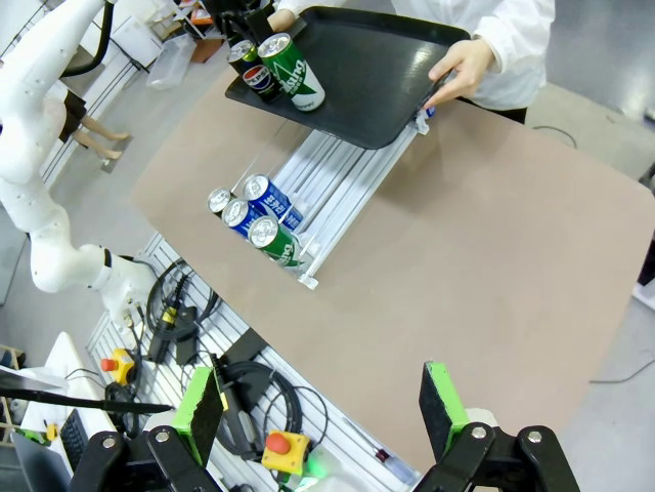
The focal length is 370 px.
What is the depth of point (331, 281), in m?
0.642
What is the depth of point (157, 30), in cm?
310.9
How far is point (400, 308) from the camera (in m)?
0.578
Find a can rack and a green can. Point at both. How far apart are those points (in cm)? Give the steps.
Can rack: pixel (331, 176), depth ≈ 71.6 cm
Green can: pixel (269, 236), depth ≈ 54.6 cm
Difference across the image ≈ 15.5 cm
Depth difference = 71.6 - 54.6 = 17.0 cm
Distance = √(difference across the image² + depth difference²) = √(15.5² + 17.0²) = 23.0 cm
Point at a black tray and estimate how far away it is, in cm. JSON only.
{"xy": [372, 60], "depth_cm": 56.2}
